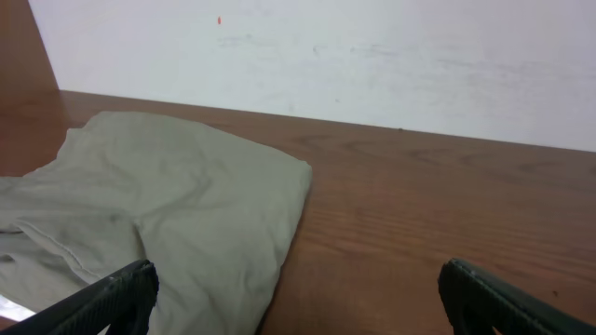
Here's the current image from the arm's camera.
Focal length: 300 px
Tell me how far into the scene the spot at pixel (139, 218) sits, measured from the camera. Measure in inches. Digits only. 10.6
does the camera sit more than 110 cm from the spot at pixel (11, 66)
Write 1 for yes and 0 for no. 0
